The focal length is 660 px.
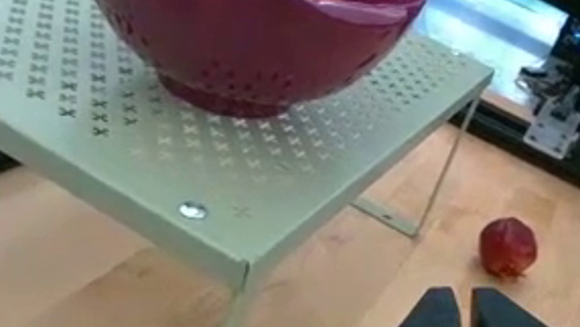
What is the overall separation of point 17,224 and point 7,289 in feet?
0.193

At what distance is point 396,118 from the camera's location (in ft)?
1.126

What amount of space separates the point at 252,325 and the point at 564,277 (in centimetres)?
29.5

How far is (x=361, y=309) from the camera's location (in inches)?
17.36

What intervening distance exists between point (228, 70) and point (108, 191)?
6.0 centimetres

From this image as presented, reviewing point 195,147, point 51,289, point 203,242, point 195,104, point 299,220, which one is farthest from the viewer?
point 51,289

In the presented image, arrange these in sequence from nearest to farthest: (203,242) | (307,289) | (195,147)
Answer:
(203,242) → (195,147) → (307,289)

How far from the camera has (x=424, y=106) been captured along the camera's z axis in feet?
1.210

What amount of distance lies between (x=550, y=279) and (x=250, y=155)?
0.368m

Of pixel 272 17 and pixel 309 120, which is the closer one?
pixel 272 17

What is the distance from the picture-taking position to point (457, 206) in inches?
23.51

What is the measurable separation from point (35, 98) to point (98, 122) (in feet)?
0.082

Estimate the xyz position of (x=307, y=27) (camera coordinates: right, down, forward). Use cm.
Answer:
(0.7, -4.7, 23.1)

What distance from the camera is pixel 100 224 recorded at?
17.76 inches

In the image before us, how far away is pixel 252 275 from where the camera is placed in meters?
0.216

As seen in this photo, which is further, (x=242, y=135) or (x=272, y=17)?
(x=242, y=135)

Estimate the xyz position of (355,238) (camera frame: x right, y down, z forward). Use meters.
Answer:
(0.052, 0.059, 0.510)

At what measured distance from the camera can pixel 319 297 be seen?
44.1cm

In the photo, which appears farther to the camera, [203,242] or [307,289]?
[307,289]

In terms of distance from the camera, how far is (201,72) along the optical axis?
253 millimetres

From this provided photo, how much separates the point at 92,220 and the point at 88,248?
29 mm

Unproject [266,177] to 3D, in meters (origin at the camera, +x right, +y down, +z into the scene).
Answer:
(-0.008, 0.006, 0.259)

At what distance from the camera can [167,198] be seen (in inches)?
9.07
